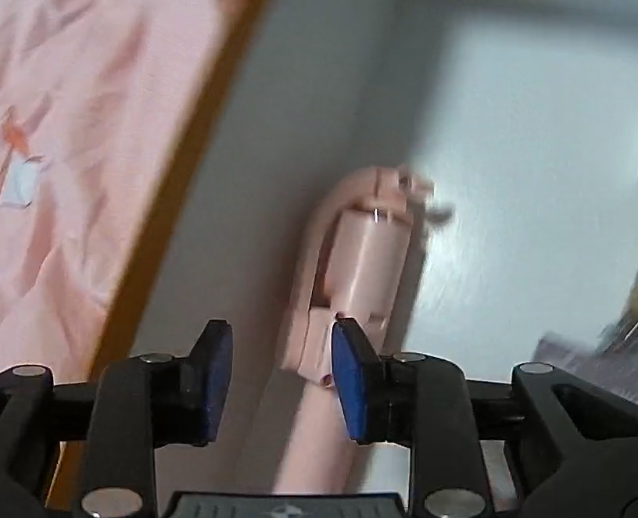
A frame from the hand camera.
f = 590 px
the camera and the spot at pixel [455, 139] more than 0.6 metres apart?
Nope.
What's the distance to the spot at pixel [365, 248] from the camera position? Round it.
0.25 metres.
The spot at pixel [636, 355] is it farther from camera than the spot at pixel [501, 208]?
Nope.
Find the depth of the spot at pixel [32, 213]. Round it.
0.38 metres.
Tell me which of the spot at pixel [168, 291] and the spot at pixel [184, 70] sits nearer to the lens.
The spot at pixel [168, 291].
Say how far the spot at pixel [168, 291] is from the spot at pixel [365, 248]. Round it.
0.08 metres.
